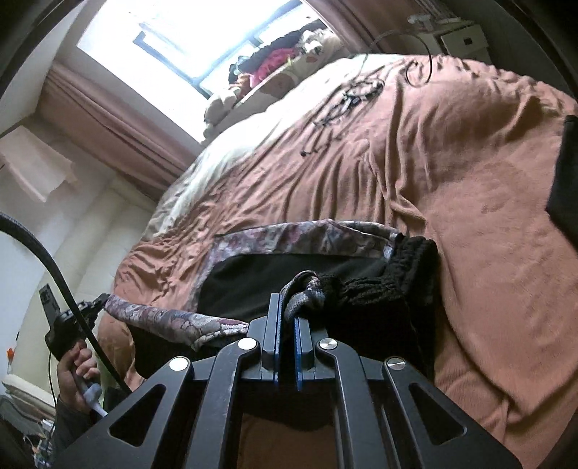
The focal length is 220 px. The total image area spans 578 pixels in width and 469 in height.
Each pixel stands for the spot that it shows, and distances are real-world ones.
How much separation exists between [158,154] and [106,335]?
114.3cm

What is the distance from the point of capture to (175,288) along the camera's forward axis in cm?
58.8

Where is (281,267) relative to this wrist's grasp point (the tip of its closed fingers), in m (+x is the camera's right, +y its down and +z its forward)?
(-0.008, -0.008, 0.198)

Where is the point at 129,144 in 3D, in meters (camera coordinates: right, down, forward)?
(-1.048, -0.687, 1.137)

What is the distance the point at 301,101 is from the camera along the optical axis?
745mm

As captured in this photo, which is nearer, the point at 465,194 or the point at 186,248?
the point at 465,194

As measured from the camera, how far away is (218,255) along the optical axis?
0.47m

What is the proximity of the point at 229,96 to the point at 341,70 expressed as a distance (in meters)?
0.75

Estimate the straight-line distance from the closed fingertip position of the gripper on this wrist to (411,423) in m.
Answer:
0.09

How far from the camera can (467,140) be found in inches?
7.83

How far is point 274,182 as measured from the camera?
0.49 m

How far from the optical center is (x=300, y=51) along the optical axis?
971 millimetres

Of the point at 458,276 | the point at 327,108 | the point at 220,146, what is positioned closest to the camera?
the point at 458,276

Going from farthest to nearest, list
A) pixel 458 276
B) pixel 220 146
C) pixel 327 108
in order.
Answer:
pixel 220 146
pixel 327 108
pixel 458 276

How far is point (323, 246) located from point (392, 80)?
0.44 m

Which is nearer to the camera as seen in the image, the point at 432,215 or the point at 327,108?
the point at 432,215

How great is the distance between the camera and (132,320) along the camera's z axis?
197 millimetres

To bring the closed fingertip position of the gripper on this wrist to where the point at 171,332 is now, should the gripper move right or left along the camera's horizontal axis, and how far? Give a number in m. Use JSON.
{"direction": "left", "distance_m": 0.108}

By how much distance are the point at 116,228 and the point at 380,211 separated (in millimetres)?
1393

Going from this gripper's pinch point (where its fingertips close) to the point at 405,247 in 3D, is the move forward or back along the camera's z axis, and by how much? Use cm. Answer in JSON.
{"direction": "forward", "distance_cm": 5.6}

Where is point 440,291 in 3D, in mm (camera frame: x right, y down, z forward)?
(139, 40, 172)

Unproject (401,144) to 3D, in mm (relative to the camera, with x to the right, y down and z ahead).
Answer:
(160, -144, 267)

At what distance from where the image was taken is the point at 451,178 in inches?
8.19

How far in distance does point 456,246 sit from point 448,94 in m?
0.25

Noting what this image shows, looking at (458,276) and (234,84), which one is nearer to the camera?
(458,276)

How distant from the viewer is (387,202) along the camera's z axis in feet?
0.84

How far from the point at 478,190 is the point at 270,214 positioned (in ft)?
1.14
